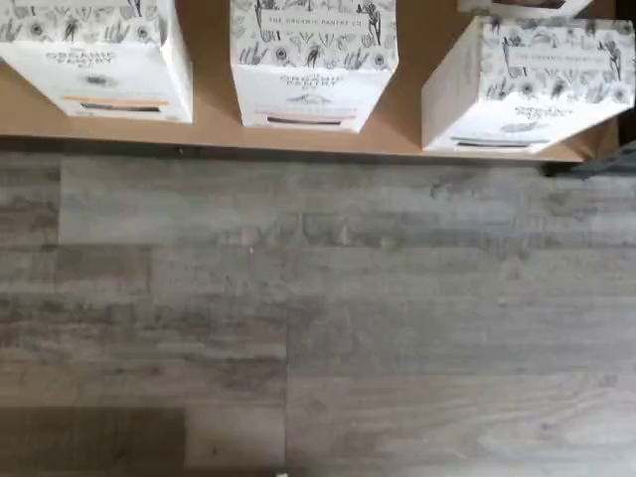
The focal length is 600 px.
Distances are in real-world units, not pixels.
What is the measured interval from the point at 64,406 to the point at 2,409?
0.063 m

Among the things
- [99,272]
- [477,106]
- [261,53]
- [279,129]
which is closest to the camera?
[261,53]

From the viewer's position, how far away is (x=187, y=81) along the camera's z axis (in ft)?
1.833

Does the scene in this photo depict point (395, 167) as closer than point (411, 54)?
No

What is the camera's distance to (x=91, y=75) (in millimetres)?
472

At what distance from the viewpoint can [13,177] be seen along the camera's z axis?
64.9cm

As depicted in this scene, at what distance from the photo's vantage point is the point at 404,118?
24.41 inches

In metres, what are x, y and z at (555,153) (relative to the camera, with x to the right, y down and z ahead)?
(0.239, -0.100, 0.631)

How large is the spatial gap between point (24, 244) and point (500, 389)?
21.48 inches

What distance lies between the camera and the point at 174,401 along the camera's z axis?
646 mm

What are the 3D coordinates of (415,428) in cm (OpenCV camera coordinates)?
(9.9, 19.9, 66.8)

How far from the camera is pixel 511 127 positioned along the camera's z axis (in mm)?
515

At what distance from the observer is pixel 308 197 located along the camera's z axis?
2.226 ft

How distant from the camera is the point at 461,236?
0.691 m

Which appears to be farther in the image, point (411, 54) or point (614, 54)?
point (411, 54)

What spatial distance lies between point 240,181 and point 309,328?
0.182 meters

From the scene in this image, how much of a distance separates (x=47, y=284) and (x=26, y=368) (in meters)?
0.090

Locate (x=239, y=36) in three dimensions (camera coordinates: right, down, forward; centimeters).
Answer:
(-6.2, -15.1, 42.9)

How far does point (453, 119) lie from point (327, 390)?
32.4 cm

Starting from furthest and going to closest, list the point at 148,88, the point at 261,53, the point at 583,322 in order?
the point at 583,322 > the point at 148,88 > the point at 261,53

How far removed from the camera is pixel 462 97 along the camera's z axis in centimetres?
47.8

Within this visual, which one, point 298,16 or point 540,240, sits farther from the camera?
point 540,240

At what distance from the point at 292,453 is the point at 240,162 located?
0.325 metres
